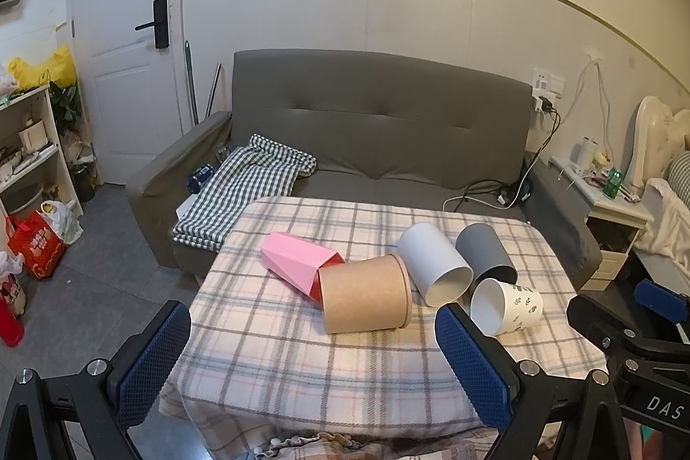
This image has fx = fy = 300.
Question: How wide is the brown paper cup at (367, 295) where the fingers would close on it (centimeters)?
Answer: 9.0 cm

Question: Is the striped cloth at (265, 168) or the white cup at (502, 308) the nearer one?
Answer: the white cup

